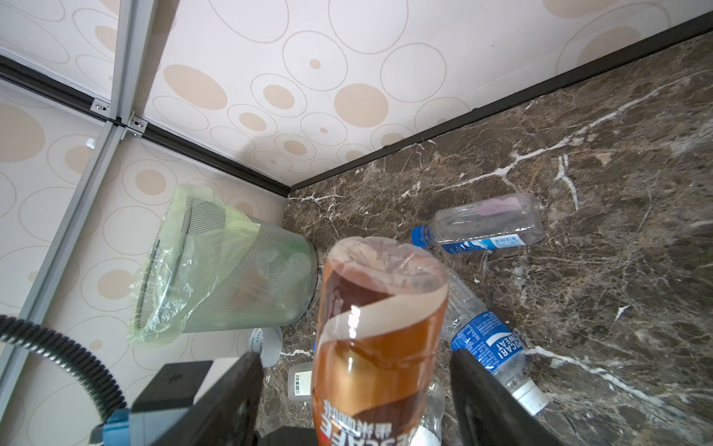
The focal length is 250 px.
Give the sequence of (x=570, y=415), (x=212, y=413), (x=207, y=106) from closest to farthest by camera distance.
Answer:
(x=212, y=413)
(x=570, y=415)
(x=207, y=106)

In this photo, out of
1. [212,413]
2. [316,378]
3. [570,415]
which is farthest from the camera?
[570,415]

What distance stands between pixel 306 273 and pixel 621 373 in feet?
1.60

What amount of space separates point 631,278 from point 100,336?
2.794 feet

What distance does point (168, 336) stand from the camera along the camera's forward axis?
0.40 meters

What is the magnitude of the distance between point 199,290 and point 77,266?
329mm

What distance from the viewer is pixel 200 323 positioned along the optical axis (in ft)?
1.43

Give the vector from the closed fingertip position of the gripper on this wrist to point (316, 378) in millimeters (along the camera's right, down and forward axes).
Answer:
(-16, 15, 15)

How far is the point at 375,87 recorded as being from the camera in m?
0.43

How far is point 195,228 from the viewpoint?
0.39 metres

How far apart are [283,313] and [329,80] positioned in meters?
0.45

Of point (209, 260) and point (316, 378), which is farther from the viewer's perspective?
point (209, 260)

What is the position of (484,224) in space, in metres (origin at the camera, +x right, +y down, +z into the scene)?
(0.156, 0.005, 0.304)

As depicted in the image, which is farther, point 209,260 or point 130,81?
point 130,81

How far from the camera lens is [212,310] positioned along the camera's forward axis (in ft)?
1.42

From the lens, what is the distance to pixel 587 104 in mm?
308

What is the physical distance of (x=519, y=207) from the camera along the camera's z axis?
281mm

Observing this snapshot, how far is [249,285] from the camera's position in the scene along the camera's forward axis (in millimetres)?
464

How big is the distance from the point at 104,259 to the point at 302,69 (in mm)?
551

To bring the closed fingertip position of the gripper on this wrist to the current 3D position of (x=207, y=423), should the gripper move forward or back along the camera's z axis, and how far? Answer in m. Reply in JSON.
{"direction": "back", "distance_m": 0.031}

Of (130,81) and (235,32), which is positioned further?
(130,81)

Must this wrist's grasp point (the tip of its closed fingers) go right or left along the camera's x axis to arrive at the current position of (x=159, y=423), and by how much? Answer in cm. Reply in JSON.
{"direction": "left", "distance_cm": 8.1}

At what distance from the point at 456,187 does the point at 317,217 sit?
1.177 feet

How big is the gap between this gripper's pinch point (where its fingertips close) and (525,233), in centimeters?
26.5

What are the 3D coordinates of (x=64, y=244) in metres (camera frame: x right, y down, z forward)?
(-0.552, 0.042, 0.471)

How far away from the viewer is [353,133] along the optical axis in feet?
1.81

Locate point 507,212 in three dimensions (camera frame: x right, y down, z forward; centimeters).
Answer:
(17.5, -0.8, 28.8)
